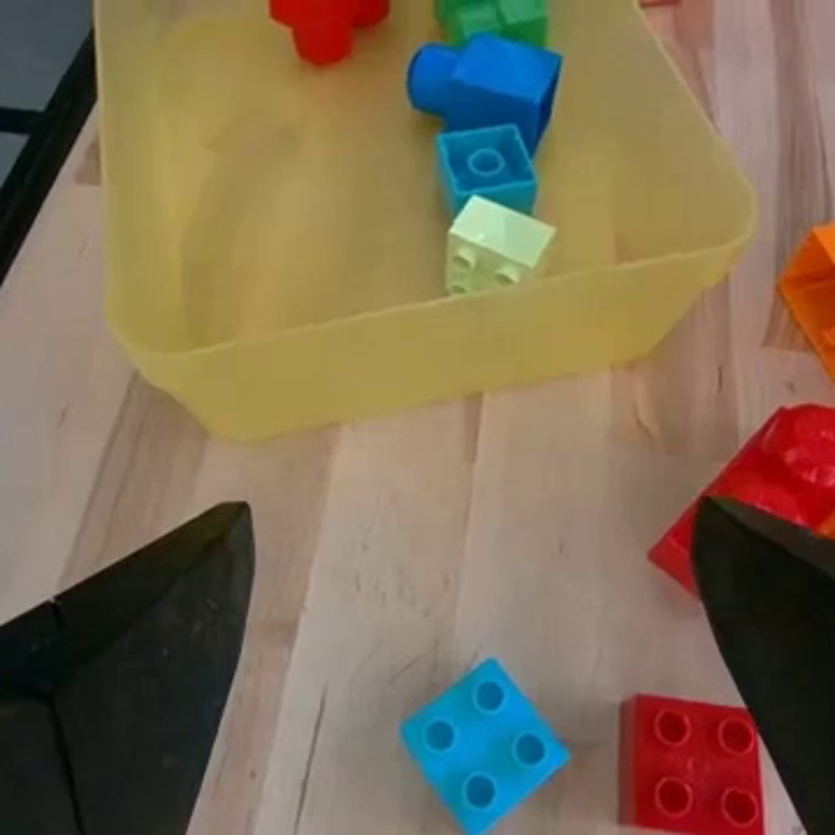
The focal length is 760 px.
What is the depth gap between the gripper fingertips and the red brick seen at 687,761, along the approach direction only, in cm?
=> Approx. 5.0 cm
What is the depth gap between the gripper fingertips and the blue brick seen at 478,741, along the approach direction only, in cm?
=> Approx. 5.3 cm
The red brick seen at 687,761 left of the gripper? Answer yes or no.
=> No
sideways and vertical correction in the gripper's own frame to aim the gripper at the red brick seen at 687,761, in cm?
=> Right by 5.7 cm / down by 9.3 cm
